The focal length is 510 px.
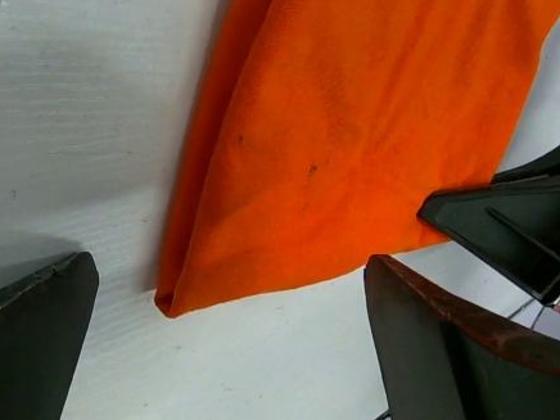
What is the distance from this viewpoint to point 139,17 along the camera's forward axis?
0.124 metres

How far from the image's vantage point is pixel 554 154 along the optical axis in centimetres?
29.7

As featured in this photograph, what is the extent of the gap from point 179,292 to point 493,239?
0.184 meters

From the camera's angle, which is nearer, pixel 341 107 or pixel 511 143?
pixel 341 107

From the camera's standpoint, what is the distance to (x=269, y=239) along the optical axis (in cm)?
18.6

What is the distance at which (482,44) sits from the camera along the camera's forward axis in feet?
0.732

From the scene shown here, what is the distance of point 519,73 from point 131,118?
7.78 inches

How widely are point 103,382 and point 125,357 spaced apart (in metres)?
0.012

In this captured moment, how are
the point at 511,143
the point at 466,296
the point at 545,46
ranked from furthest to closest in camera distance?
the point at 466,296 > the point at 511,143 > the point at 545,46

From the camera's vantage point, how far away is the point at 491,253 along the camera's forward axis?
0.281 metres

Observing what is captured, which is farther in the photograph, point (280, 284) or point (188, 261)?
point (280, 284)

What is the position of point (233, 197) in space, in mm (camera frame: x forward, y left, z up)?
(160, 15, 4)

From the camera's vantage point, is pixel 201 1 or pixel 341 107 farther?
pixel 341 107

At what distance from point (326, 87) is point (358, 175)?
56 mm

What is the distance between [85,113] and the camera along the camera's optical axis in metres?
0.126

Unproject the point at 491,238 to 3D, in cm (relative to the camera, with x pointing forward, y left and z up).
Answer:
(27.7, -11.3, -1.5)

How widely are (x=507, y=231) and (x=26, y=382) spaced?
24.7 centimetres

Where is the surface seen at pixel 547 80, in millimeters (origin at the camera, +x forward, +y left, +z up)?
(340, -175, 85)

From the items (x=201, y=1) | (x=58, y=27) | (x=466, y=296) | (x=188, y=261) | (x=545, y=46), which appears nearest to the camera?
(x=58, y=27)

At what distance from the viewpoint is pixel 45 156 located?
12.4 centimetres

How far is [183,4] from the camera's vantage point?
5.16 inches

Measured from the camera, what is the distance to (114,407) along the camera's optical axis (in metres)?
0.193

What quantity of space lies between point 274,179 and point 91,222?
62 mm
